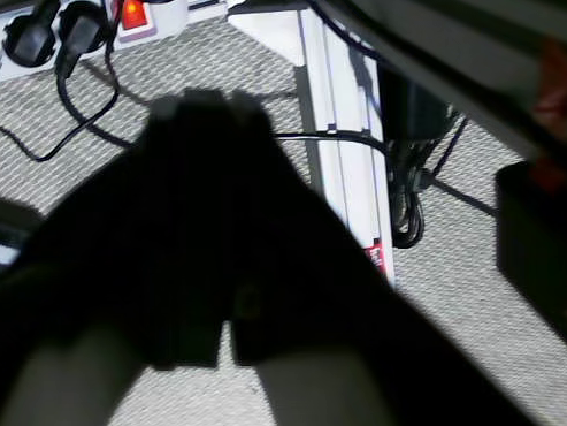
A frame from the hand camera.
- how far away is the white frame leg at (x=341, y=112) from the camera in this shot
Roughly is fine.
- The white frame leg at (x=341, y=112) sits about 58 cm away.
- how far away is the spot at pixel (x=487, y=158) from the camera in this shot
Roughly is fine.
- The spot at pixel (x=487, y=158) sits about 71 cm away.
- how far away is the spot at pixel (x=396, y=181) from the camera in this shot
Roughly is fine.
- The spot at pixel (x=396, y=181) sits about 62 cm away.
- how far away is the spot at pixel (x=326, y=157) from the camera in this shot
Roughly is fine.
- The spot at pixel (x=326, y=157) sits about 60 cm away.
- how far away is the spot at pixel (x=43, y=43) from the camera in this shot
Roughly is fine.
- The spot at pixel (x=43, y=43) sits about 43 cm away.
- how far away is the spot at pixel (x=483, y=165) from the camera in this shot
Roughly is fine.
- The spot at pixel (x=483, y=165) sits about 71 cm away.
